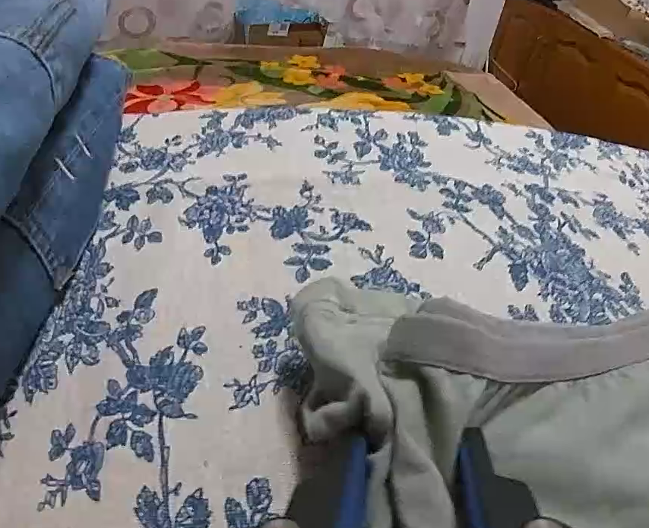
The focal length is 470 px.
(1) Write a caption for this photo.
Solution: A gripper reaches for a pale garment on a blue-and-white floral cloth.
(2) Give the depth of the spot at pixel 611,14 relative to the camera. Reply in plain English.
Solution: Maybe 131.7 cm.
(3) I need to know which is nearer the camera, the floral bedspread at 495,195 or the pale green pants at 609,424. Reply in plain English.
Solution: It looks like the pale green pants is nearer.
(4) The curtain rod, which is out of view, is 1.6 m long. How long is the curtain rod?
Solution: The curtain rod is 1.6 m long.
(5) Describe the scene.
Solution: A pale surface with a blue floral pattern fills most of the view, with blue denim at the left and a pale grey-green garment in front of the gripper. Behind it are a brightly coloured floral fabric, a patterned wall and brown wooden furniture at the right.
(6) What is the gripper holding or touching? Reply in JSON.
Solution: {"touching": "pale grey-green garment"}
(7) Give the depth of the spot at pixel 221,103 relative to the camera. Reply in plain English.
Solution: About 95.6 cm.
